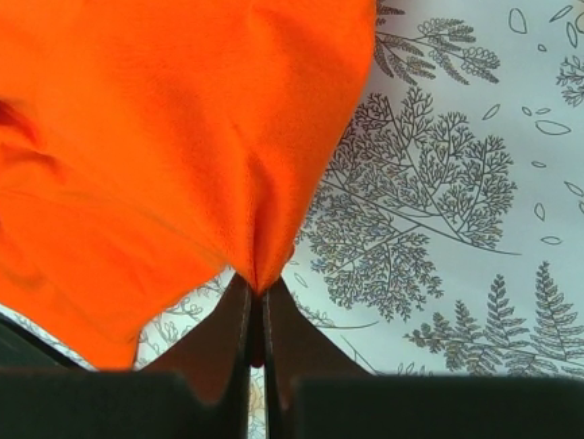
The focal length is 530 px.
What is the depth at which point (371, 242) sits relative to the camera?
0.24m

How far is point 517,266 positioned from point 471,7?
0.10m

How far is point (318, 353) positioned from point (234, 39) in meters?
0.14

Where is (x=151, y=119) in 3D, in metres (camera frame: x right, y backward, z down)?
(-0.051, -0.190, -0.036)

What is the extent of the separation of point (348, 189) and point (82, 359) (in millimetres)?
247

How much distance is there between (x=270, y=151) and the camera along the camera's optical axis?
0.16m

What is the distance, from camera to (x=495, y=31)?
0.19 m

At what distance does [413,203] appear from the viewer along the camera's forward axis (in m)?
0.22

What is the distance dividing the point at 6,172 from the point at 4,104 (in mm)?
42

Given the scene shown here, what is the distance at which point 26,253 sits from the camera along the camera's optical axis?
334 mm

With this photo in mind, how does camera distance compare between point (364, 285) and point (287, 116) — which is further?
point (364, 285)

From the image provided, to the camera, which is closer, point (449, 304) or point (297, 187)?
point (297, 187)

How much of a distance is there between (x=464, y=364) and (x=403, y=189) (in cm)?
8.5

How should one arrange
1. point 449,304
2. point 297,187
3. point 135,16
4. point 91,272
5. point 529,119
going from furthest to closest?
point 91,272 → point 449,304 → point 135,16 → point 529,119 → point 297,187

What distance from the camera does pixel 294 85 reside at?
173 mm

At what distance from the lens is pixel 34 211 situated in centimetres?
31.9

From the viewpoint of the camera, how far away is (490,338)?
0.23 meters

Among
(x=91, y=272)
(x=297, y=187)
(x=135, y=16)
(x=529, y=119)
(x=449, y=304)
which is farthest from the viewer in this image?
(x=91, y=272)

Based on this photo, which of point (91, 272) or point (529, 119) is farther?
point (91, 272)

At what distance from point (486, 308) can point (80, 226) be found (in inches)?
8.76

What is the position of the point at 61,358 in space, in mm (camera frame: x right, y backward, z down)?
(-169, -380, 102)

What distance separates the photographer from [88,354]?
0.35 meters

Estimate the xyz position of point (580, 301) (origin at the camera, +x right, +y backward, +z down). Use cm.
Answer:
(11.1, -21.0, 3.2)
